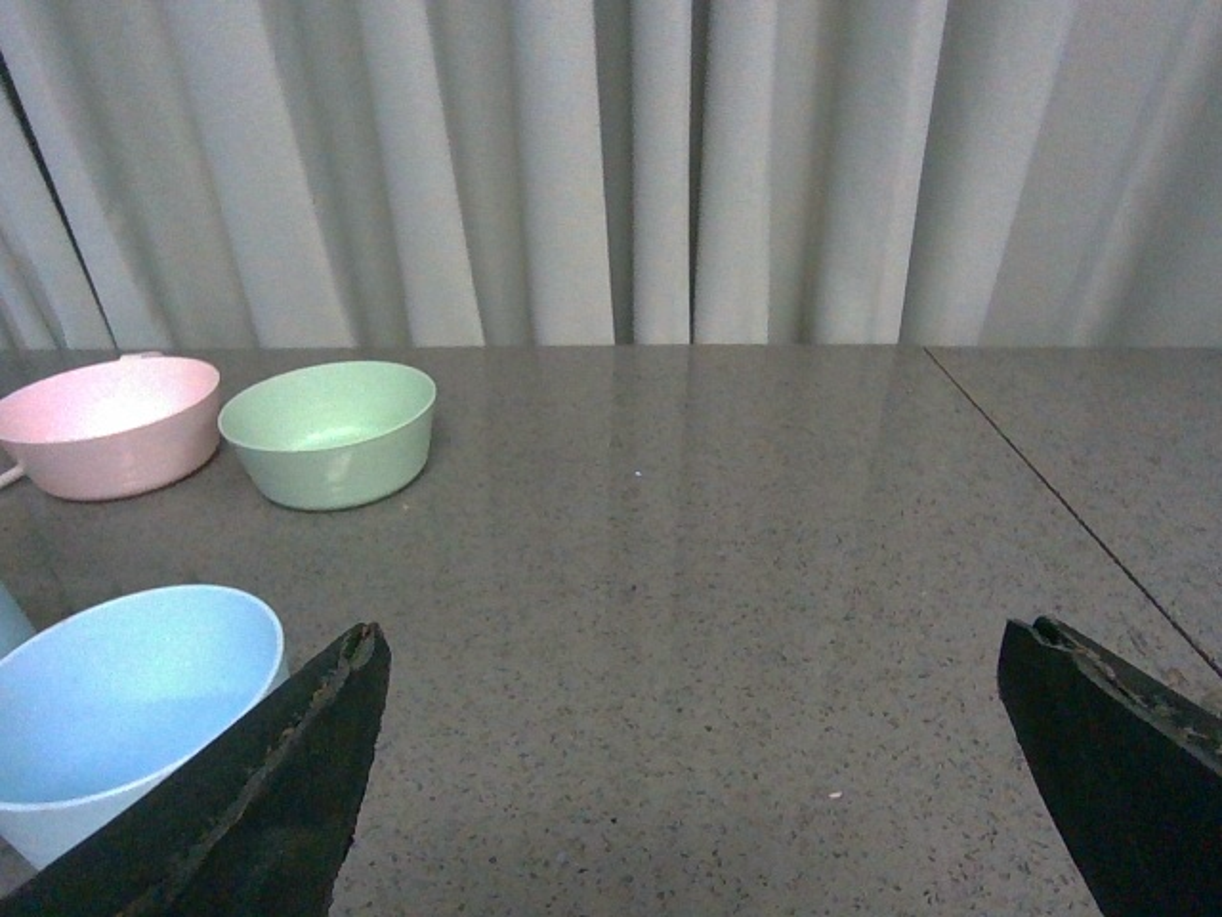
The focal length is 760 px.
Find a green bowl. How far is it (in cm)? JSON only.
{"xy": [302, 463], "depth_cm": 38.2}
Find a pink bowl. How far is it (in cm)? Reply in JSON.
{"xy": [128, 447], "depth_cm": 40.5}
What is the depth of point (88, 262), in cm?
59.5
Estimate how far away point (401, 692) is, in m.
0.30
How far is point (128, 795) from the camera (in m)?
0.17
